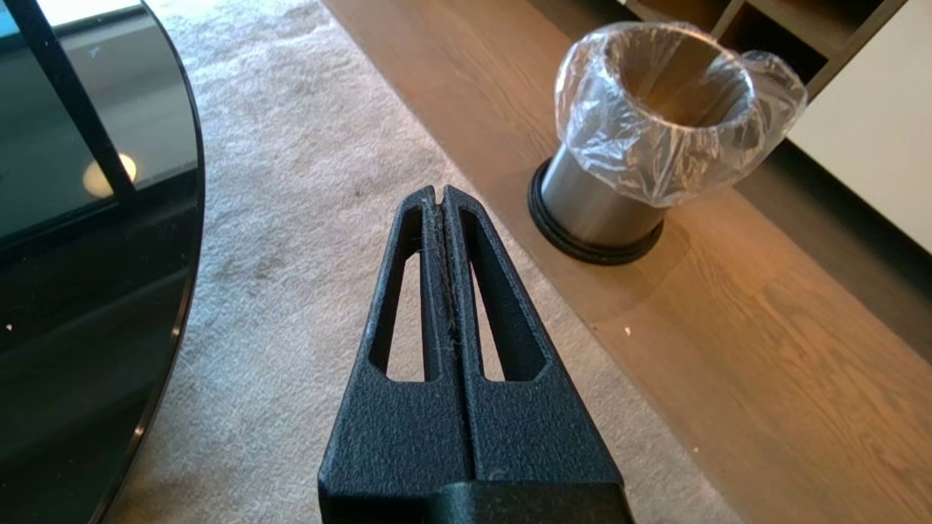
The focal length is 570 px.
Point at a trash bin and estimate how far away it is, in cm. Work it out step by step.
Pixel: (679, 108)
Endpoints: (530, 210), (735, 52)
Span in pixels = sqrt((735 - 530)**2 + (210 - 52)**2) = 259 px
Real span ~ 37.0 cm
Distance = focal length * real span / span in pixels = 570 * 37.0 / 259 = 81.4 cm
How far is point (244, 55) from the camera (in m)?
1.146
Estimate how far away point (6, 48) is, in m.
0.493
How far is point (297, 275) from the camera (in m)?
0.890
